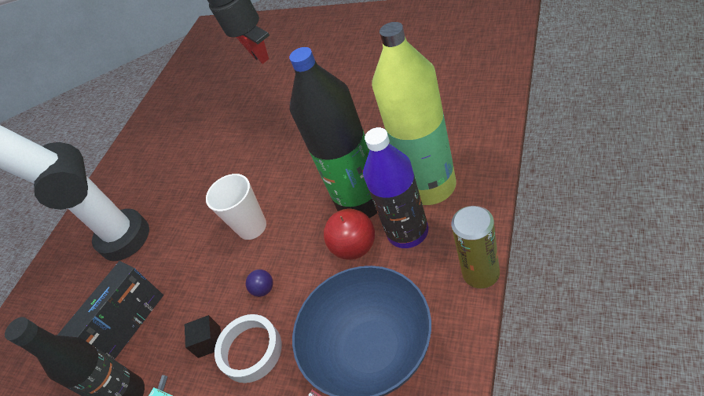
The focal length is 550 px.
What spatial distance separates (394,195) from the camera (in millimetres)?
756

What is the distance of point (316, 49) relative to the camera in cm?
125.6

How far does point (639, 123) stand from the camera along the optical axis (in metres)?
1.818

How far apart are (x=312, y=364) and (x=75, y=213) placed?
0.499 metres

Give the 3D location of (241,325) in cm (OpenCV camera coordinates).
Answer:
(-16.7, 19.3, 83.1)

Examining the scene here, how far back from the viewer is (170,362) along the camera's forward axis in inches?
33.19

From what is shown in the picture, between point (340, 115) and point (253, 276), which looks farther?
point (253, 276)

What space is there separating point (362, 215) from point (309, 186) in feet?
0.613

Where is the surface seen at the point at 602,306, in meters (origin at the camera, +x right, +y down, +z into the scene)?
(0.674, 0.293, 1.477)

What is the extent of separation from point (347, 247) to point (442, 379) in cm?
23.1

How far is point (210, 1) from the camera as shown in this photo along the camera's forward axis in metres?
0.806

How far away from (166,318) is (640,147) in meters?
1.544

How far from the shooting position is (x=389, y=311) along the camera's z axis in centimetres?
78.7

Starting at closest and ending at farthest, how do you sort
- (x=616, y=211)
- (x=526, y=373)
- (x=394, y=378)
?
(x=394, y=378) < (x=526, y=373) < (x=616, y=211)

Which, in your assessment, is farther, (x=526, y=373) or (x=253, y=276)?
(x=526, y=373)

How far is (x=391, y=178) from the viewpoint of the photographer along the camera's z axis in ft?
2.418

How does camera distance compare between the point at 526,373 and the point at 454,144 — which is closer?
the point at 454,144

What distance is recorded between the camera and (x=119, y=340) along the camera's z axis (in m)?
0.871

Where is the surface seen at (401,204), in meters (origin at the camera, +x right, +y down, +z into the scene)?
(0.069, 0.009, 0.773)

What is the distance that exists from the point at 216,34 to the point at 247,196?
70.0 centimetres

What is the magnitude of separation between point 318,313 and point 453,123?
0.434m

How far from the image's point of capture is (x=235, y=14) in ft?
2.683

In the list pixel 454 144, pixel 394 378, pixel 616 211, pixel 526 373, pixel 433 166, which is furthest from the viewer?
pixel 616 211
